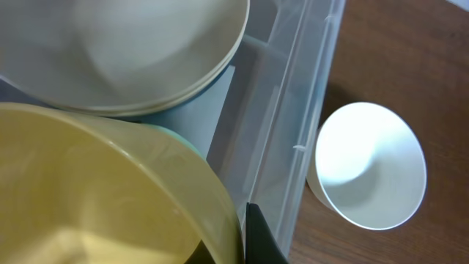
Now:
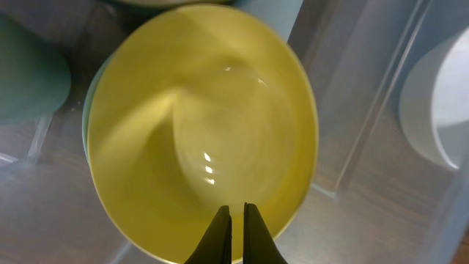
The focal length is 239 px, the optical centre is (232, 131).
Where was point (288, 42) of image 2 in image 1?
[216, 129]
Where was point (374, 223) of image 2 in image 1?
out of view
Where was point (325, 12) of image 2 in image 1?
[241, 107]
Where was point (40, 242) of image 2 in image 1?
out of view
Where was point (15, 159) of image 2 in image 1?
out of view
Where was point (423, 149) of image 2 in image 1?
[325, 203]
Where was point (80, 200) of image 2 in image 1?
out of view
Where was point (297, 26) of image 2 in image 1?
[221, 117]
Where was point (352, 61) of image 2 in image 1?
[265, 140]
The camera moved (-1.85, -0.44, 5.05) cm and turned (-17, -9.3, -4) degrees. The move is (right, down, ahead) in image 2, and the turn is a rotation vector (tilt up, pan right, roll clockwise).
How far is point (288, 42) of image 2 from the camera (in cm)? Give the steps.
Match in image 1: (216, 129)
Lens distortion: small
Without the rotation = (216, 129) rotated by (17, 9.3, 4) degrees = (258, 56)
Parallax in x = 258 − 288 = -30 px
Pixels from centre = 258 − 232 = 26 px
Depth = (focal length × move right − pixels from centre × move ahead) ÷ parallax = (239 × (-1.85) − 26 × 5.05) ÷ (-30) = (-442.15 − 131.3) ÷ (-30) = -573.45 ÷ (-30) = 19.1 cm
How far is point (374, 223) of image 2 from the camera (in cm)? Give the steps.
Match in image 1: out of view, so can't triangulate
Depth ≈ 20.2 cm
